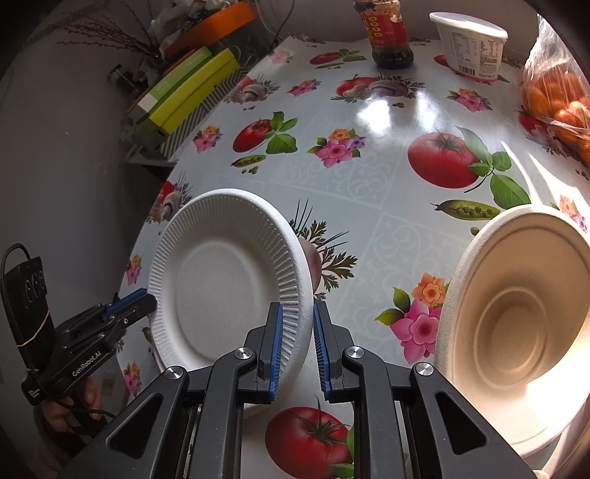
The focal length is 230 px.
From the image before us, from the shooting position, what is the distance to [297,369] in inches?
4.52

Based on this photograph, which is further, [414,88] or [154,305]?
[414,88]

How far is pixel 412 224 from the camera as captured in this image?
148mm

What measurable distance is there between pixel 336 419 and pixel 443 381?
9.6cm

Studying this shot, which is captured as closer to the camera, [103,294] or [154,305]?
[154,305]

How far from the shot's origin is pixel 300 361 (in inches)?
4.53

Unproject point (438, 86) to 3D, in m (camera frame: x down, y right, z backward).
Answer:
(-0.207, 0.181, -0.185)

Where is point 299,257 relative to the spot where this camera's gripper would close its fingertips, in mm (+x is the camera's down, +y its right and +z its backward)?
(-33, 2, -1)

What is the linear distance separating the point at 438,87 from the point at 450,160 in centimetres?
13.7

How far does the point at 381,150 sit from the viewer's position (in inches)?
7.27

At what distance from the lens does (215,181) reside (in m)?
0.280

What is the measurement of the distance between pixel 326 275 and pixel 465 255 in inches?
3.95

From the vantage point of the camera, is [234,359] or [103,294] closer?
[234,359]

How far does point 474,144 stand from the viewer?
14.3 cm

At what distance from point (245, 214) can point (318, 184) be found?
8.1 centimetres

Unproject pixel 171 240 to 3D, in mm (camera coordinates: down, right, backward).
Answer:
(-8, -108, -178)

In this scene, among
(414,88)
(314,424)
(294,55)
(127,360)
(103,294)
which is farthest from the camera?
(103,294)

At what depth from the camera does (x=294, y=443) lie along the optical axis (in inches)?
4.75

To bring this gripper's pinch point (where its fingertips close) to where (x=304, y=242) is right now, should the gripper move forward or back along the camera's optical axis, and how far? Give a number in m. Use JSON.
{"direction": "forward", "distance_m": 0.054}

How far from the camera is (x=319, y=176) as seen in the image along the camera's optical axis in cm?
20.3

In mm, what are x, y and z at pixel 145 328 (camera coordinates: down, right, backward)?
(104, -199, -241)

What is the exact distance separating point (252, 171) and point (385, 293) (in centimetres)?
19.9

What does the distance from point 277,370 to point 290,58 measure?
54.0cm

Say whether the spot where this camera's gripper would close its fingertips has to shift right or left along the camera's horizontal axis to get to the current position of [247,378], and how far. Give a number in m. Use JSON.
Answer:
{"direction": "left", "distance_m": 0.018}

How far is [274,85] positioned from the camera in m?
0.341

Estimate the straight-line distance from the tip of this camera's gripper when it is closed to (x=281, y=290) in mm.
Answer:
17

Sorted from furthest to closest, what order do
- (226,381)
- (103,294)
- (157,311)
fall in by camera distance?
(103,294), (157,311), (226,381)
